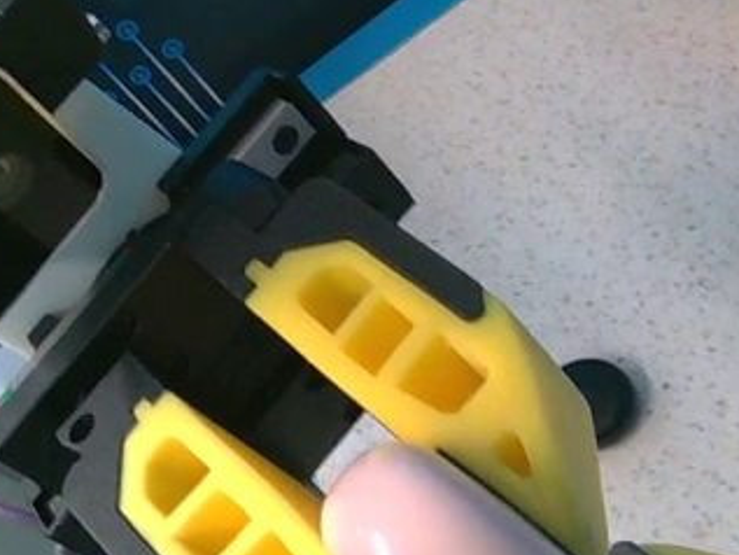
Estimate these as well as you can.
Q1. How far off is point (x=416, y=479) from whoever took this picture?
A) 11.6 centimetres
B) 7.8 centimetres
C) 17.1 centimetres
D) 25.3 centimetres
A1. A)

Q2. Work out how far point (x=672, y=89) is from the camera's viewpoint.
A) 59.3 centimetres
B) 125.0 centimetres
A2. A)

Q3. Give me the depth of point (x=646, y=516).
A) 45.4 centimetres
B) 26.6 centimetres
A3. A)

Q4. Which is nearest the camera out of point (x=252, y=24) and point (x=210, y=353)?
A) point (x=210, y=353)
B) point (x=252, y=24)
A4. A)

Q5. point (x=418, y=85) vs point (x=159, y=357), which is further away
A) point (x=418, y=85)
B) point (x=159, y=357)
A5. A)

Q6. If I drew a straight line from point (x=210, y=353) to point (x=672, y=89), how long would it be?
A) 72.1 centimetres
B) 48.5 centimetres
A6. B)

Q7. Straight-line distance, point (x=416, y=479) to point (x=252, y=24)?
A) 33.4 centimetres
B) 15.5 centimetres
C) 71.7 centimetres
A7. C)

